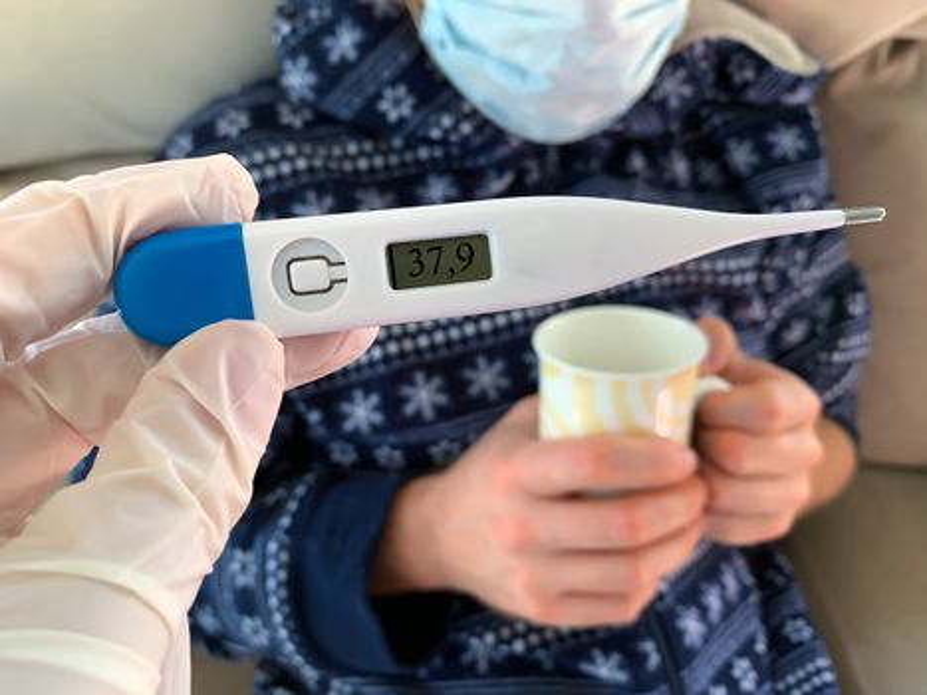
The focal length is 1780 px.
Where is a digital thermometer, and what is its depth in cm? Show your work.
Pixel: (419, 263)
Edges: (116, 292), (884, 215)
Apparent size = √((884 − 116)² + (292 − 215)²) = 772 px
True size ≈ 12.2 cm
Distance = focal length × true size / apparent size = 1780 × 12.2 / 772 = 28.1 cm
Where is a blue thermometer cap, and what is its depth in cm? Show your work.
Pixel: (183, 282)
Edges: (118, 306), (245, 259)
Apparent size = √((245 − 118)² + (306 − 259)²) = 135 px
True size ≈ 2.1 cm
Distance = focal length × true size / apparent size = 1780 × 2.1 / 135 = 27.7 cm
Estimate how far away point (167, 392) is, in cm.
27.7
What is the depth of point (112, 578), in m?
0.259
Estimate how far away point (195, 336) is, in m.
0.278
